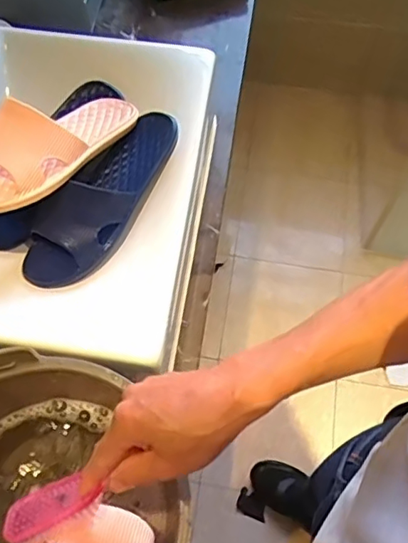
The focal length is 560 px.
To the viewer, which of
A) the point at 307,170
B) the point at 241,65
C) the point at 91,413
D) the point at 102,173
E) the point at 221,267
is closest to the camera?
the point at 91,413

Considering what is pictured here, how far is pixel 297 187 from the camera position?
1643 millimetres

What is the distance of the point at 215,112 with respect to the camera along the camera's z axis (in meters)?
0.875

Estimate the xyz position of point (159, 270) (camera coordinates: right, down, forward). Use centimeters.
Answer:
(-5.6, -0.2, 68.9)

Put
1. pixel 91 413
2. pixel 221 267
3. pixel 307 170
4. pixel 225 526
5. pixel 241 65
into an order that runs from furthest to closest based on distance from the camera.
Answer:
pixel 307 170
pixel 221 267
pixel 225 526
pixel 241 65
pixel 91 413

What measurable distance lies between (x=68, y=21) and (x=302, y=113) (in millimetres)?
877

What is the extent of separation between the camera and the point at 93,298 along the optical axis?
692mm

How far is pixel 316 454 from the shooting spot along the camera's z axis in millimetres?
1340

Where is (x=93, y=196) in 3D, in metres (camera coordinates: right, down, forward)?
(-0.131, -0.090, 0.659)

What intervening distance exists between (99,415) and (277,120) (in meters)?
1.190

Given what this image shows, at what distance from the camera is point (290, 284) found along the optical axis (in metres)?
1.518

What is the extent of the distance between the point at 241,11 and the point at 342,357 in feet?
2.456

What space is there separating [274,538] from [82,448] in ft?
2.683

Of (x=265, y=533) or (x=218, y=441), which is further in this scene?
(x=265, y=533)

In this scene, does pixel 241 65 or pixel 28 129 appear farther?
pixel 241 65

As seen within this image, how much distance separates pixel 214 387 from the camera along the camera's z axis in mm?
412

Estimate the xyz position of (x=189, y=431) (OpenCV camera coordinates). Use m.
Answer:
(-0.010, 0.113, 0.394)

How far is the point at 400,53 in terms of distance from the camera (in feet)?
4.509

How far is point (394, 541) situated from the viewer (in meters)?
0.358

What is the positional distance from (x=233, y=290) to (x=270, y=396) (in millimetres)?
1130

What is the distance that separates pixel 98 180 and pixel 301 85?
0.985 meters

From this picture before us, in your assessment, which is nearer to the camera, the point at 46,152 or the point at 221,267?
the point at 46,152

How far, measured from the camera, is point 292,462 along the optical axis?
4.384 ft
